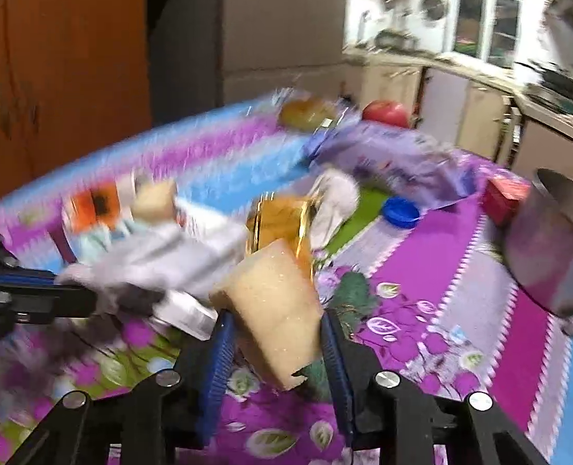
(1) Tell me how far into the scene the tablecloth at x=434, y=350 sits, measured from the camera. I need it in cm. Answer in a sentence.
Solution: Its depth is about 18.5 cm.
